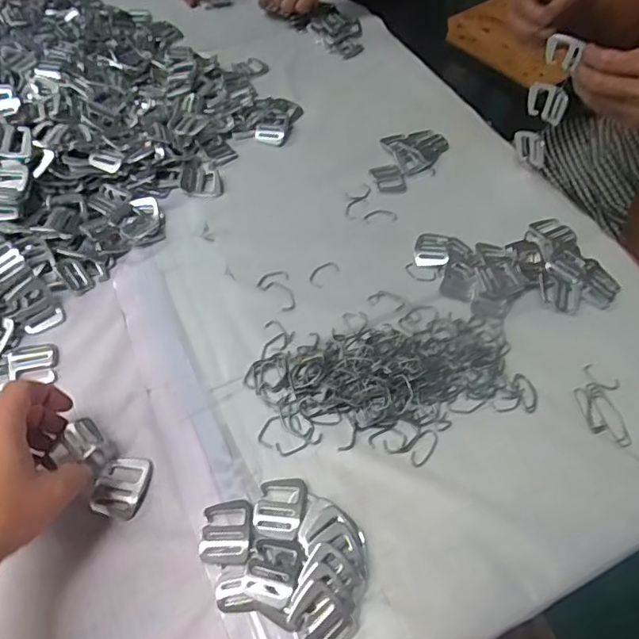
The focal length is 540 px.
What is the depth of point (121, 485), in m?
0.409
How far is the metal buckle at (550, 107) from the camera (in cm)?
56.7
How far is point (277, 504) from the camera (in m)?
0.403
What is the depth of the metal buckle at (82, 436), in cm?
40.9
